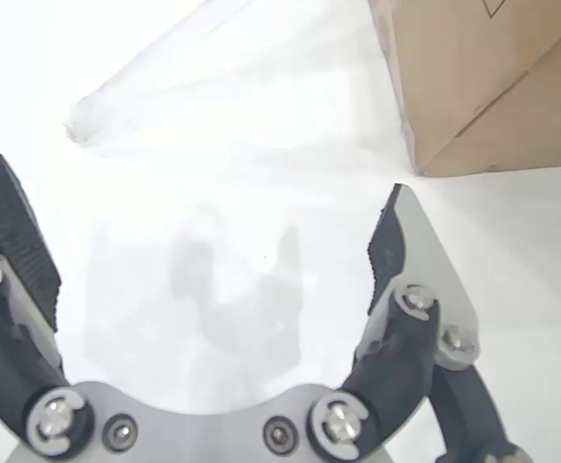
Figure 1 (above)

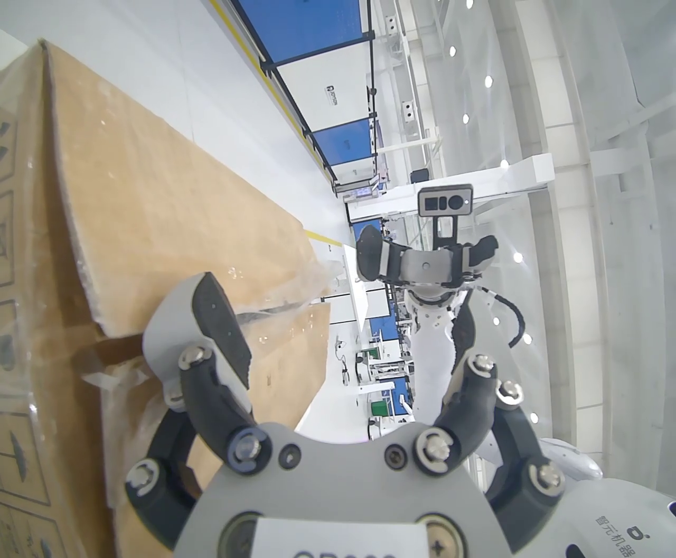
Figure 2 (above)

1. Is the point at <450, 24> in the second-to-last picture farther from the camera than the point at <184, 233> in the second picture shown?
Yes.
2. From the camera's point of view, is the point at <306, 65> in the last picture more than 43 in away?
Yes.
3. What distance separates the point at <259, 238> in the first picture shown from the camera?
9.3 in.
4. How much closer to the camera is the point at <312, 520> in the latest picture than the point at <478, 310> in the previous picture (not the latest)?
7.3 in.
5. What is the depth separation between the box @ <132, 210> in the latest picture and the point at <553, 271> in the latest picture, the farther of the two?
164.4 in.
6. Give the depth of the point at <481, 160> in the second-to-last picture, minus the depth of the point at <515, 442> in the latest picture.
6.3 in.
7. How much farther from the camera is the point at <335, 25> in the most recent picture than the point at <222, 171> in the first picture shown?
70.5 in.
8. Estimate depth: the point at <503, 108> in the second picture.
185.1 in.
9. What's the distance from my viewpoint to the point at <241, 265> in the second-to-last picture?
9.1 in.
